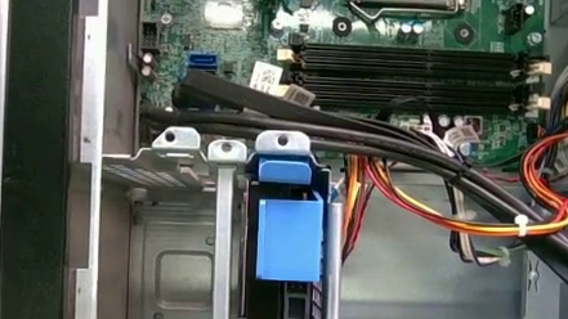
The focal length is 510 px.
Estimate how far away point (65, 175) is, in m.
0.147
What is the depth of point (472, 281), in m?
0.326
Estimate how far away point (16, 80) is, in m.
0.146
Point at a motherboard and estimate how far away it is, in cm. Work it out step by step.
Location: (402, 16)
Endpoints: (141, 36), (542, 36)
Span in the image = 542 − 141 = 401 px
Real span ≈ 24.3 cm
Distance from the camera = focal length × real span ÷ span in the image = 510 × 24.3 ÷ 401 = 30.9 cm
